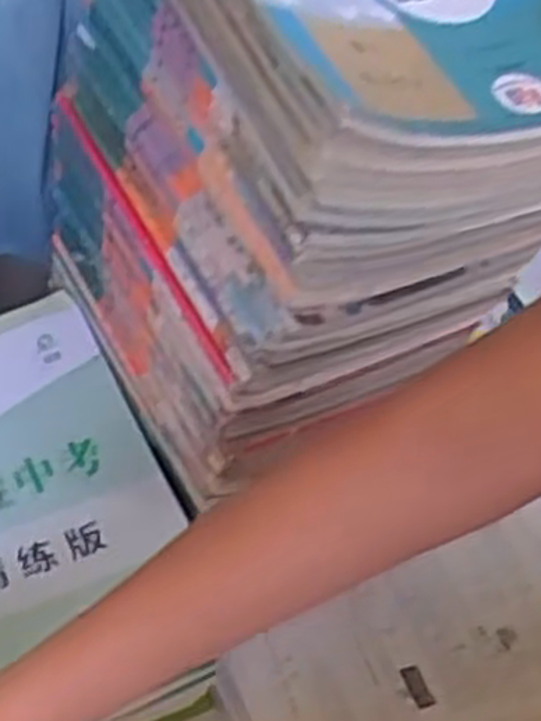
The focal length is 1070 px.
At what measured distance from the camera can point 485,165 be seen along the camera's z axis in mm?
561

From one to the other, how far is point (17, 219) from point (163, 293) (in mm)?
241

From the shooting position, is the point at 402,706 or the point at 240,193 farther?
the point at 402,706

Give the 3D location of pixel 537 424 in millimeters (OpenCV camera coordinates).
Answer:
(92, 23, 379)

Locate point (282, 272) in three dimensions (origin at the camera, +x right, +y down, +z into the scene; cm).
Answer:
(0.5, -4.3, 55.5)

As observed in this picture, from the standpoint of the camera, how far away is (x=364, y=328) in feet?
2.06

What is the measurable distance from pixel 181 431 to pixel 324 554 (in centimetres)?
29.6

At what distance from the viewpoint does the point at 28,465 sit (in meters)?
0.72

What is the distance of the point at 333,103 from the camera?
1.618 feet

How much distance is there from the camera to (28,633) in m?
0.65

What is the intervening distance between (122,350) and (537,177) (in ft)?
1.01

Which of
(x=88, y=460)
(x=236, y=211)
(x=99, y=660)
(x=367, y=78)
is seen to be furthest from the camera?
(x=88, y=460)

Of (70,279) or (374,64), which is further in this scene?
(70,279)

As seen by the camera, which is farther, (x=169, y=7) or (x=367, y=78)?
(x=169, y=7)

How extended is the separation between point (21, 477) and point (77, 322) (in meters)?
0.13

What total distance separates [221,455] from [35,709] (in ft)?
0.85

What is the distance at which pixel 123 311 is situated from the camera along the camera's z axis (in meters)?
0.74

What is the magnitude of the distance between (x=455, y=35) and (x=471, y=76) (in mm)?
33

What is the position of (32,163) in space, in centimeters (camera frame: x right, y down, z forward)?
(-17.9, -14.6, 81.8)

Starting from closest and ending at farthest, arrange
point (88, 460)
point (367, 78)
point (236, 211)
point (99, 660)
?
point (99, 660) < point (367, 78) < point (236, 211) < point (88, 460)

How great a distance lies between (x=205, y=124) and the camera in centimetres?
59.1

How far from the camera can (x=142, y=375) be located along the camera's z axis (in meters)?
0.74

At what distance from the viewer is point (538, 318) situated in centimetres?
38.3
